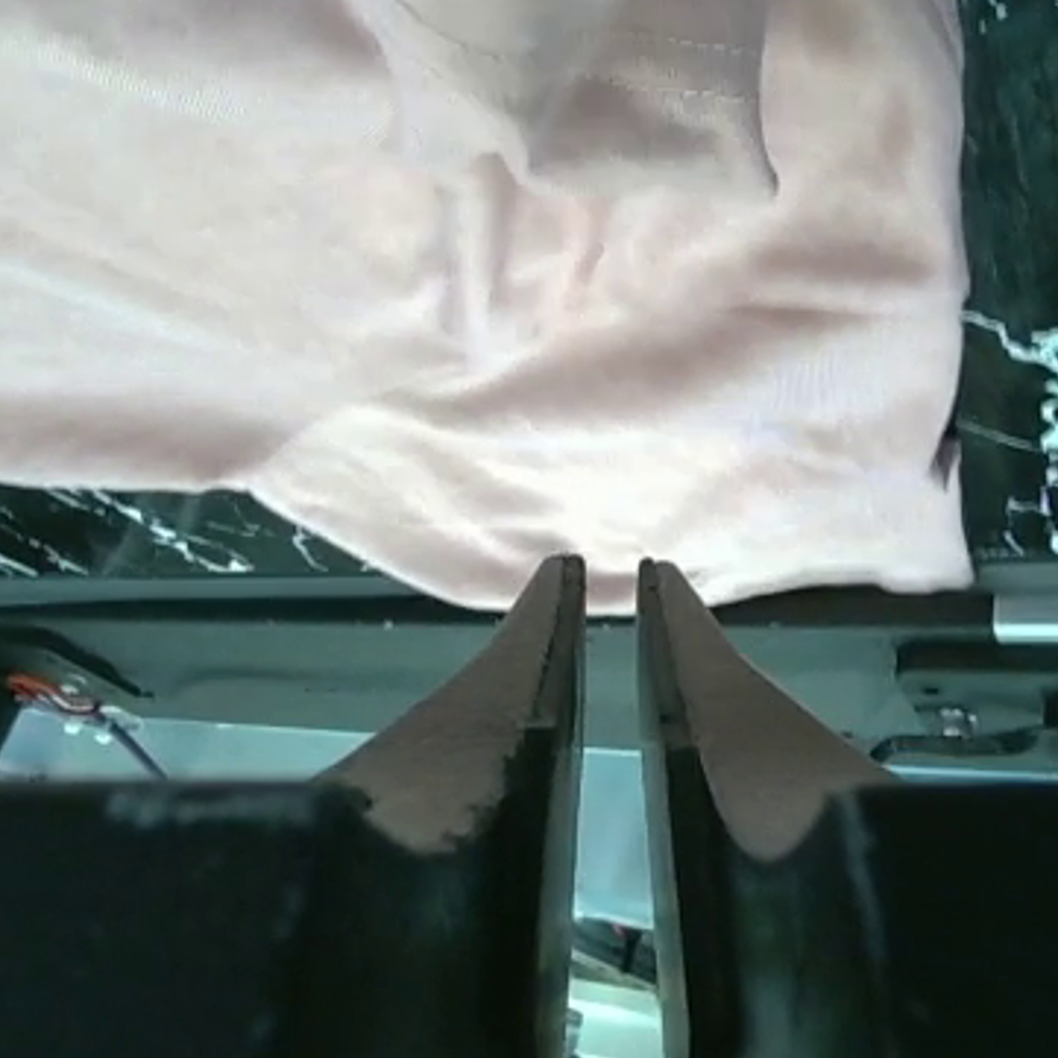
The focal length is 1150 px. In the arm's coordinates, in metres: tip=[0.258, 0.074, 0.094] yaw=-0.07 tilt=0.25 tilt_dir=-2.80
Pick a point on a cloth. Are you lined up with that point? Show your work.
Cloth: pixel (599, 259)
Spot straight below the gripper: (726, 131)
Error right in the picture ≈ -0.023 m
Error up in the picture ≈ -0.035 m
Picture right, in the arm's axes = (cos(yaw), sin(yaw)) = (cos(-0.07), sin(-0.07)) = (0.998, -0.070)
Picture up, in the arm's axes = (-sin(yaw), cos(yaw)) = (0.070, 0.998)
Move = error right × picture right + error up × picture up = -0.023 × (0.998, -0.070) + (-0.035) × (0.070, 0.998) = (-0.025, -0.033) m
Target = tip + move = (0.258, 0.074) + (-0.025, -0.033) = (0.233, 0.041) m
Length of the move = √((-0.025)² + (-0.033)²) = 0.041 m
Lined up (within 0.02 m)? 0.041 ≥ 0.02, so no
